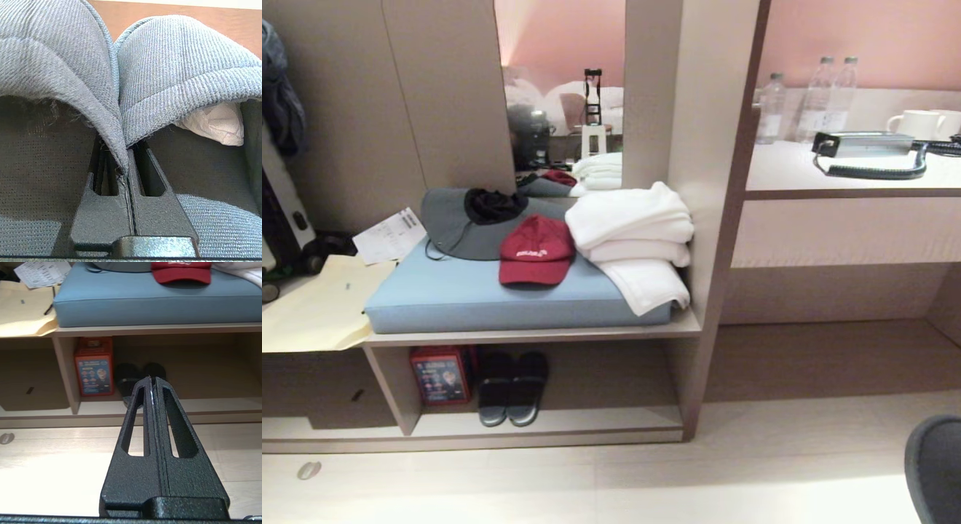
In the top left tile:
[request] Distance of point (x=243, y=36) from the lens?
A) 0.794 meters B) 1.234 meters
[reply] B
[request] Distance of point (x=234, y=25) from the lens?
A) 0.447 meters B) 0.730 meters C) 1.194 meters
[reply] C
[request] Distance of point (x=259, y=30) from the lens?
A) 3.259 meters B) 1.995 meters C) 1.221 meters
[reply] C
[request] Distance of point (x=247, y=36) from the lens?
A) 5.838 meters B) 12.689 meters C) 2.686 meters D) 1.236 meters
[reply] D
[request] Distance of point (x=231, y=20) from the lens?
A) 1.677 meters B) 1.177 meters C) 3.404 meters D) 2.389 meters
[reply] B
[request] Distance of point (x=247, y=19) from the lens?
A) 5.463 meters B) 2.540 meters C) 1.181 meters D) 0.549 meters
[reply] C
